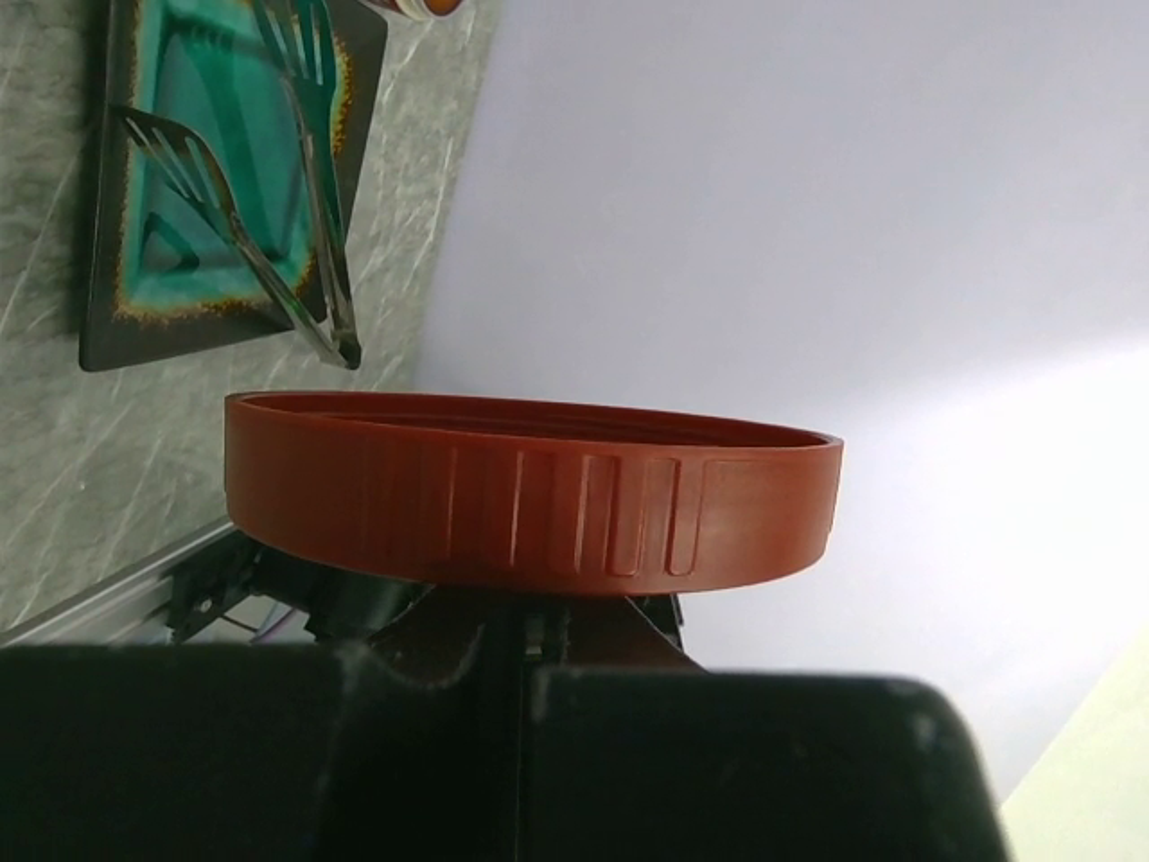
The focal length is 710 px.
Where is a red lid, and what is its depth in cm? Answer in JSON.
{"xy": [532, 494], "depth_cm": 8.7}
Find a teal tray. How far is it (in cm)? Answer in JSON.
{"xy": [126, 306], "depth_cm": 34.4}
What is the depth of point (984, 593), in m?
0.762
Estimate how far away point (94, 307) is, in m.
0.323
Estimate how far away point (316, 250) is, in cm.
48.4
